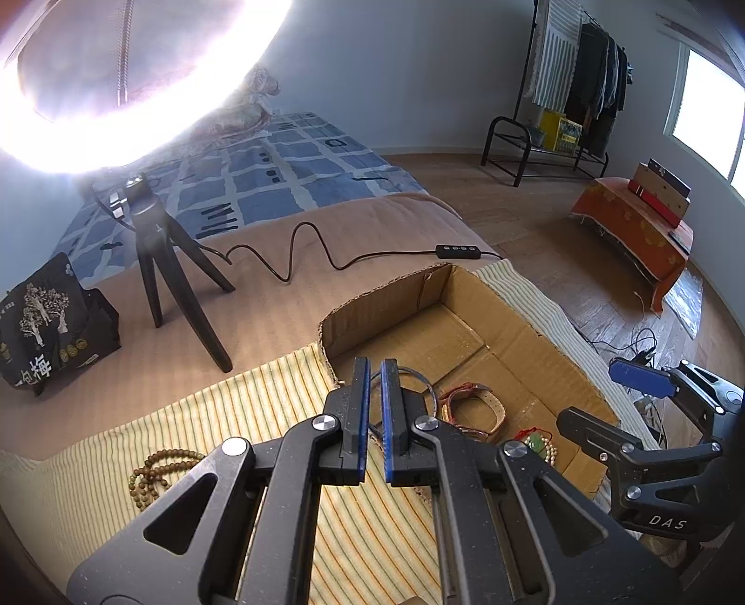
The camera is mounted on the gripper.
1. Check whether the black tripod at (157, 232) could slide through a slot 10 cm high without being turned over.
No.
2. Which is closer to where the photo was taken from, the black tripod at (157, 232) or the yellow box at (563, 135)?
black tripod
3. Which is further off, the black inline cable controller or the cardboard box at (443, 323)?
black inline cable controller
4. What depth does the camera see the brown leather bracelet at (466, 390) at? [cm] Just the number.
24.0
